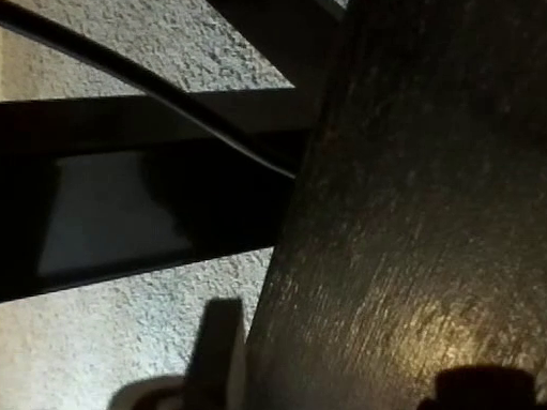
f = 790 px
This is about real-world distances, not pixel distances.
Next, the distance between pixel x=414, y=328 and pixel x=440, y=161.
The estimated distance from pixel x=440, y=161 to pixel x=414, y=328 is 5.6 centimetres.
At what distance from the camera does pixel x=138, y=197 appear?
Pixel x=138, y=197 has a depth from the camera of 44.4 centimetres.
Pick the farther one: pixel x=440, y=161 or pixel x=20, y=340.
In this photo, of pixel x=440, y=161 and pixel x=20, y=340, the more distant one is pixel x=20, y=340.
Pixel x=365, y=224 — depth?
The range from the camera to pixel x=365, y=224 is 26.0 centimetres.
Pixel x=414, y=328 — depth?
The camera's distance to pixel x=414, y=328 comes out to 24.9 centimetres.
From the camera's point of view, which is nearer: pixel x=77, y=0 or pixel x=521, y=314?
Measured from the camera, the closer of pixel x=77, y=0 and pixel x=521, y=314 is pixel x=521, y=314.
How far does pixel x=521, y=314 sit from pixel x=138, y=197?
Straight-line distance, pixel x=138, y=197 to pixel x=521, y=314: 27.2 centimetres.
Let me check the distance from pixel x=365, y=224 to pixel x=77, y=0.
distance from pixel x=365, y=224 to pixel x=77, y=0 is roughly 115.5 centimetres
